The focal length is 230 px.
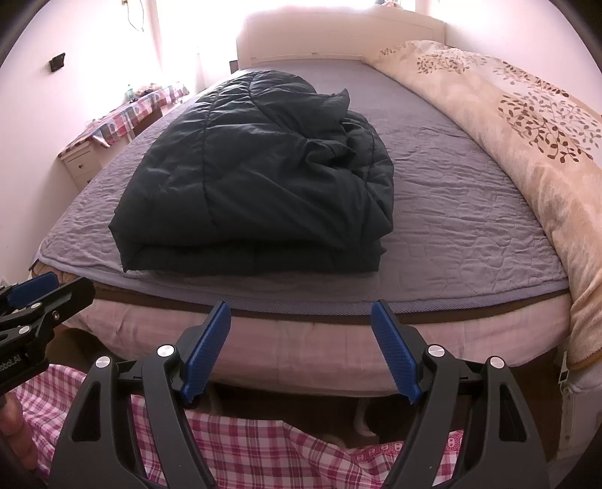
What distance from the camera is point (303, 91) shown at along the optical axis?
0.227 m

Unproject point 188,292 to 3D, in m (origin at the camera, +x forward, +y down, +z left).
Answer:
(0.207, 0.045, 0.110)

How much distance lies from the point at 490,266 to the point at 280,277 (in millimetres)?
238

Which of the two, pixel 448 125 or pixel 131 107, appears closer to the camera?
pixel 448 125

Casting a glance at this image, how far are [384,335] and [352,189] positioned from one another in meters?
0.105

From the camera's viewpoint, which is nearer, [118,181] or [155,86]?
[118,181]

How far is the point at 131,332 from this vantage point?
0.202 meters

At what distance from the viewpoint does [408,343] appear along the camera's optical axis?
0.077 meters

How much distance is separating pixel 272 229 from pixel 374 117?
47.4cm

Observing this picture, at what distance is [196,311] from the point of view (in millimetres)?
203

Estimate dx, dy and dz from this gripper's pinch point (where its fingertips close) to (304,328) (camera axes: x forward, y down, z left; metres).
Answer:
(0.063, 0.034, -0.003)

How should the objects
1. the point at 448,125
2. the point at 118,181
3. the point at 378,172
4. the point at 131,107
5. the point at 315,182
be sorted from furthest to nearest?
the point at 131,107 → the point at 448,125 → the point at 118,181 → the point at 378,172 → the point at 315,182

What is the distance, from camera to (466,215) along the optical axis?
0.255m

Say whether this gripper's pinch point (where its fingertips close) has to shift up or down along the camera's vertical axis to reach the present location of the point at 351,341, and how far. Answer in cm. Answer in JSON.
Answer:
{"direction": "down", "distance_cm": 4.5}

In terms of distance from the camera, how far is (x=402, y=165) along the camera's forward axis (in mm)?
329

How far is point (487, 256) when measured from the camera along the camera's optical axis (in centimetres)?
21.0

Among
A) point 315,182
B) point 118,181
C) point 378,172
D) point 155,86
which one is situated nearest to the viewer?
point 315,182

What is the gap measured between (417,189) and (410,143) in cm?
15.5

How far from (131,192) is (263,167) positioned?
0.425 feet

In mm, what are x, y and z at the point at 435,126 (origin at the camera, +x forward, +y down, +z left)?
(454, -303, -339)

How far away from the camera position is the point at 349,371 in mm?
182

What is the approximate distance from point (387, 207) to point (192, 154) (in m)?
0.165

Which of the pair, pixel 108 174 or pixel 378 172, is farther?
pixel 108 174

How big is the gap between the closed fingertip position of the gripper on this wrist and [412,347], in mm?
68

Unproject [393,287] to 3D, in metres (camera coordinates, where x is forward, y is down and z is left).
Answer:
(0.200, 0.037, -0.086)

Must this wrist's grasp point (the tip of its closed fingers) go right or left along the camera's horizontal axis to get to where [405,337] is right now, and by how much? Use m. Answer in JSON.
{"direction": "right", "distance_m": 0.041}

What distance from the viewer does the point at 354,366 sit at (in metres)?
0.181
